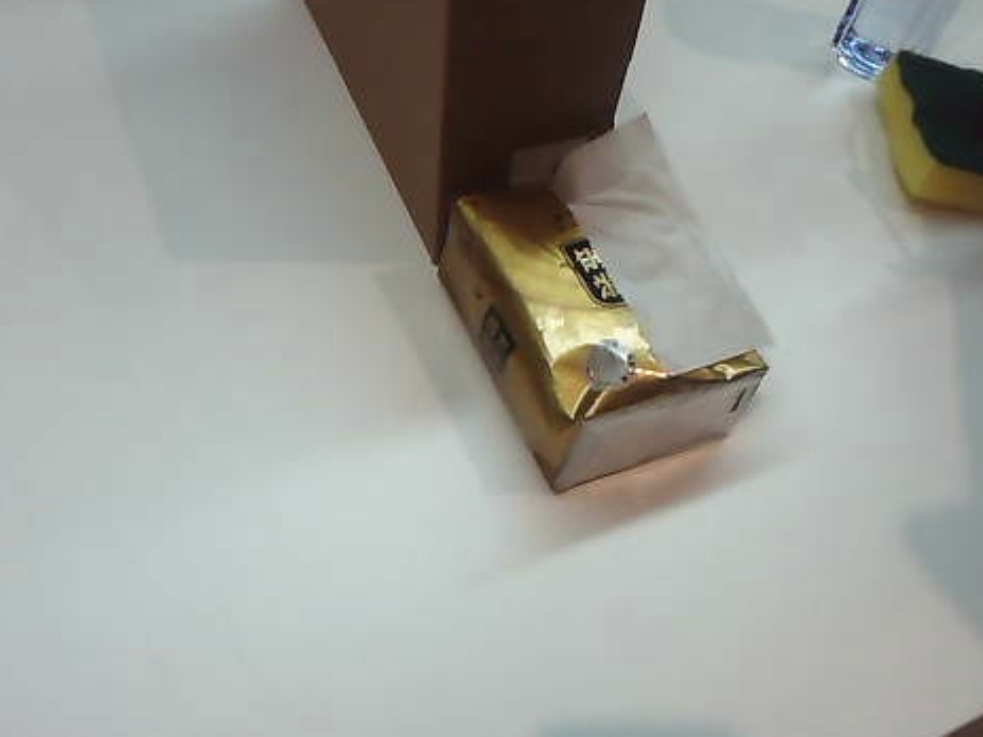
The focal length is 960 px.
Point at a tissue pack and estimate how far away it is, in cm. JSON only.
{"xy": [590, 392], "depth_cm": 40.0}
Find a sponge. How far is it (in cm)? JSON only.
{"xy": [952, 164], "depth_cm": 54.8}
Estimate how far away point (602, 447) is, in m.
0.42
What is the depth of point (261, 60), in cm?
55.5
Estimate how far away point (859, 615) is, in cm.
43.2
